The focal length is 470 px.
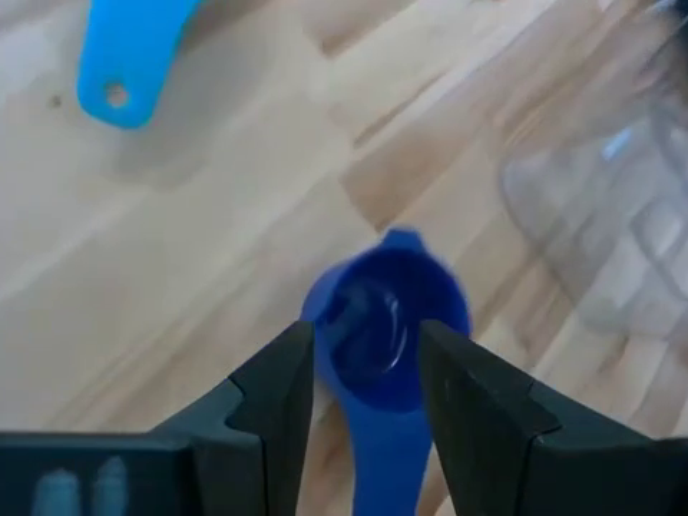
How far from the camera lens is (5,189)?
0.603 feet

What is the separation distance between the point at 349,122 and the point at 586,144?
0.198 m

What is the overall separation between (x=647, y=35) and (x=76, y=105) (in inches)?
17.47

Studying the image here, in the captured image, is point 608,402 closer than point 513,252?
No

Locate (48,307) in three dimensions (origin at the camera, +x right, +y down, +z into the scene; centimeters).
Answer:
(-12.2, 2.0, 18.6)

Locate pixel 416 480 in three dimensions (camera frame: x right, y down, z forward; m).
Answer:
(0.032, 0.098, 0.203)

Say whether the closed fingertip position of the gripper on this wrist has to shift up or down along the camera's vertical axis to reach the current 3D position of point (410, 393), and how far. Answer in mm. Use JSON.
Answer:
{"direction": "down", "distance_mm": 43}

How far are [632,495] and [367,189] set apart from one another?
0.225 m

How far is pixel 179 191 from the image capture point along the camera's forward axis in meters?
0.215

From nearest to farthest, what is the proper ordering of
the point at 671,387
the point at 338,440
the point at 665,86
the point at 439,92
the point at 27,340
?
the point at 27,340, the point at 338,440, the point at 439,92, the point at 671,387, the point at 665,86

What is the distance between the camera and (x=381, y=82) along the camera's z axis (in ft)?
0.897

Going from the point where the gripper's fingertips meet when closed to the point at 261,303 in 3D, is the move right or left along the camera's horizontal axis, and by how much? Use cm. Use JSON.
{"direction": "left", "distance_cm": 4.7}

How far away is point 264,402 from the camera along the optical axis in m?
0.066

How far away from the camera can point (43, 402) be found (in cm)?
18.1

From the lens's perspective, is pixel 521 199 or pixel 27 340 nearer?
pixel 27 340

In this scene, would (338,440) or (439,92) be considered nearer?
(338,440)

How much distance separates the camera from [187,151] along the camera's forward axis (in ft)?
0.717

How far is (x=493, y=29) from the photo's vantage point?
1.053 ft

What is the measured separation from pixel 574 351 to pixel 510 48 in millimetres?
213

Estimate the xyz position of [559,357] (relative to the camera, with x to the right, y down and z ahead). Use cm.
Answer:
(14.2, 6.6, 31.0)

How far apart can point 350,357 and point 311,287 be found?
0.135ft

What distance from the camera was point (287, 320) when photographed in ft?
0.755

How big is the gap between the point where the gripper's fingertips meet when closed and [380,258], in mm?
105

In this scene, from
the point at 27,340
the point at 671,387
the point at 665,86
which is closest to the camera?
the point at 27,340

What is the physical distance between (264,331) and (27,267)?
0.341ft

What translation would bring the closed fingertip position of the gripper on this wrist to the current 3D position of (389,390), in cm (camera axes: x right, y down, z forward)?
(1.5, 4.3, 11.2)

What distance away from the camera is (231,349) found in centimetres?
21.7
